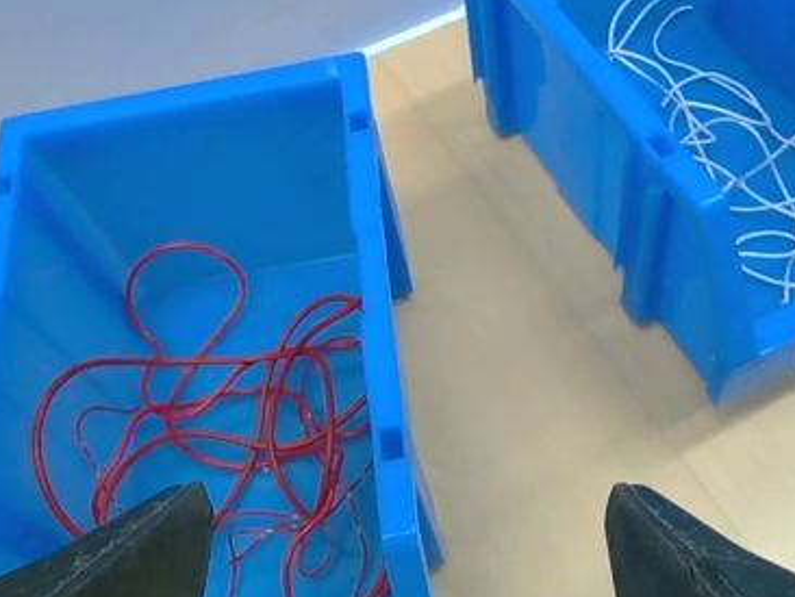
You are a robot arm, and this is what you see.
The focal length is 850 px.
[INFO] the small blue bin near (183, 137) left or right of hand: left
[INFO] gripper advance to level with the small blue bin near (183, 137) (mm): 221
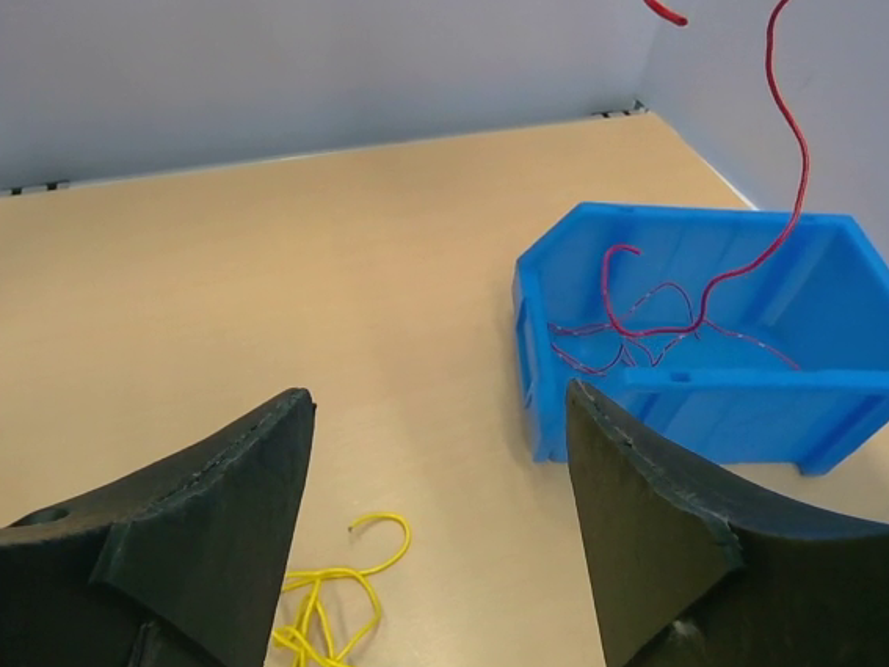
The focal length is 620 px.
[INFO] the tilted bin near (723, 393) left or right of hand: right
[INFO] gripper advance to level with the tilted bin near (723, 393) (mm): 104
